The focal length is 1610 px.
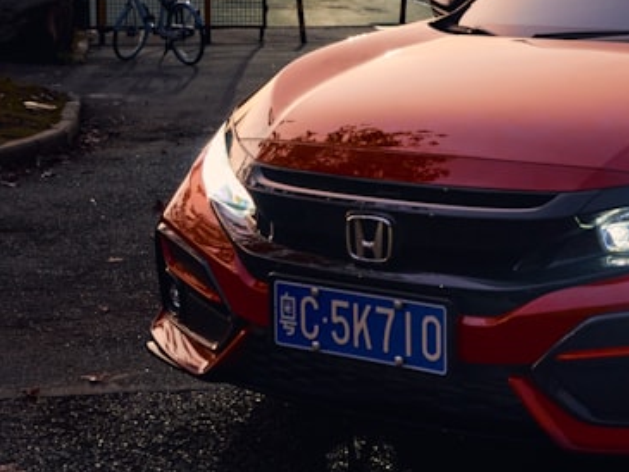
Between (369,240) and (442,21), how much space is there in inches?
69.2

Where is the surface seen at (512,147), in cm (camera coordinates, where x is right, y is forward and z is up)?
(47, 385, 21)

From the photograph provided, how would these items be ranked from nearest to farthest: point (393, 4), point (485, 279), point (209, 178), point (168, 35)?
point (485, 279) < point (209, 178) < point (168, 35) < point (393, 4)

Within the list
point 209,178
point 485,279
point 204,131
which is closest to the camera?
point 485,279

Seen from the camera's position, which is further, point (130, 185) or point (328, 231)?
point (130, 185)

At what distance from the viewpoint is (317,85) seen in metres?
4.65

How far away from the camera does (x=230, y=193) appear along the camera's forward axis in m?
4.36

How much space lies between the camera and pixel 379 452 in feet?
15.3

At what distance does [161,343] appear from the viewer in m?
4.57

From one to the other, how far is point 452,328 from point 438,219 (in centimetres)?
26

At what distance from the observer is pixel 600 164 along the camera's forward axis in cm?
373

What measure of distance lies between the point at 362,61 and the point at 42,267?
2.87 metres

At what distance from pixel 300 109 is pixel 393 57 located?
0.54m

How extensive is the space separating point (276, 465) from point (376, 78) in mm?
1124

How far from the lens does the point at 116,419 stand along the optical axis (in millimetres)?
5050

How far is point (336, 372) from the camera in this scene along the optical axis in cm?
398

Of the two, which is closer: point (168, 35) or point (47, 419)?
point (47, 419)

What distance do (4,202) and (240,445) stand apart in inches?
183

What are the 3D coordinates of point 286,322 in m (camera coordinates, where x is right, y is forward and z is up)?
(-0.07, 4.05, -0.22)

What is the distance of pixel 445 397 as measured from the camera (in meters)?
3.81

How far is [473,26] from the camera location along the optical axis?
17.4 feet

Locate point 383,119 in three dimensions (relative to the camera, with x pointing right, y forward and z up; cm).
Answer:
(18, 416, 30)
